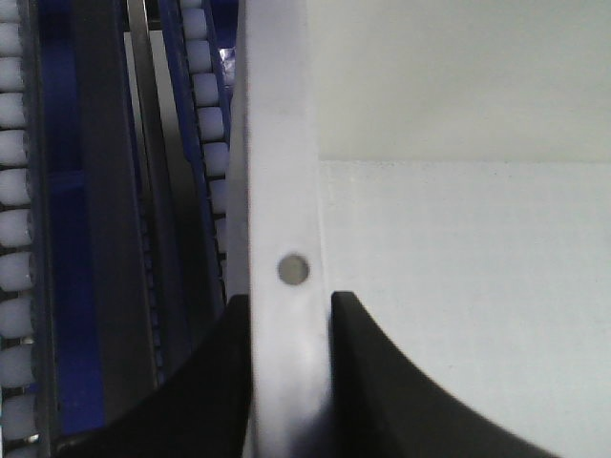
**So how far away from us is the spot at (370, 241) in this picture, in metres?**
0.329 m.

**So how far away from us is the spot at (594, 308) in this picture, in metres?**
0.332 m.

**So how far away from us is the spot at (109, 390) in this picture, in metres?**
0.322 m.

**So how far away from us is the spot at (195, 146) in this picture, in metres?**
0.362 m.

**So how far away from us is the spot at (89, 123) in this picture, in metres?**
0.391 m.

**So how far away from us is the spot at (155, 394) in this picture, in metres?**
0.075 m.

